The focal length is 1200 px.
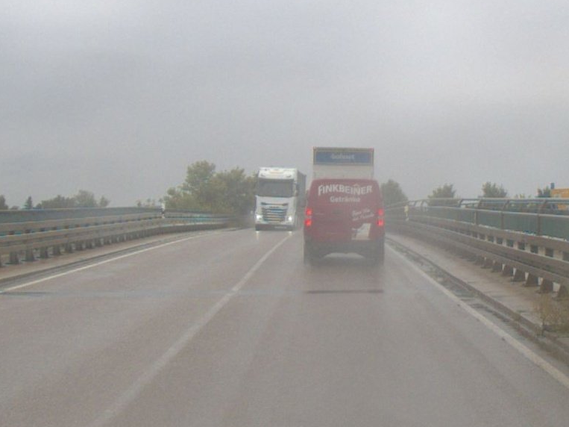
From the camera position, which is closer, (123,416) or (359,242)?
(123,416)

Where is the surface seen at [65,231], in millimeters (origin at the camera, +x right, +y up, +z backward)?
(-5144, -386, -28945)

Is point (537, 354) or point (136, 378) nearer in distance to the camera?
point (136, 378)

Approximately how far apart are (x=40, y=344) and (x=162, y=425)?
181 inches

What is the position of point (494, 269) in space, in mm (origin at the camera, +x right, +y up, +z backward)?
(4218, -1064, -24014)

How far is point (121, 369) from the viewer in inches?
417

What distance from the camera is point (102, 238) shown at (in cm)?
3491

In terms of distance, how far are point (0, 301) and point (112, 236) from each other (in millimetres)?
20105

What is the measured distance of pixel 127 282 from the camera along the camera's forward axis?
21268mm

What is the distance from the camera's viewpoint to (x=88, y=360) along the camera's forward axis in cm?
1129

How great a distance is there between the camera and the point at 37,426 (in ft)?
26.3

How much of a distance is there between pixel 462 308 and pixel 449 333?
131 inches

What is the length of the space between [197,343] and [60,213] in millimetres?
21843

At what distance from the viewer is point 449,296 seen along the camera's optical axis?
60.2ft

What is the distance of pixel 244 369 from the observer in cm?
1064

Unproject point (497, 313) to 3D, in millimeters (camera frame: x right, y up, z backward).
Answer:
(2822, -1265, -15850)

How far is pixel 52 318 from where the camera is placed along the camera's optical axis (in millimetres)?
15292

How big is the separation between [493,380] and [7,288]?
37.9 ft

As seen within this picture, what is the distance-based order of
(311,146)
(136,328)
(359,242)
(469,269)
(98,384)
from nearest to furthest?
(98,384) < (136,328) < (469,269) < (359,242) < (311,146)

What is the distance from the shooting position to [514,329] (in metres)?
13.7

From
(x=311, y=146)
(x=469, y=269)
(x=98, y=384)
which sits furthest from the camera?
(x=311, y=146)

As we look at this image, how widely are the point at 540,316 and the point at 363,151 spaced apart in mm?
36399
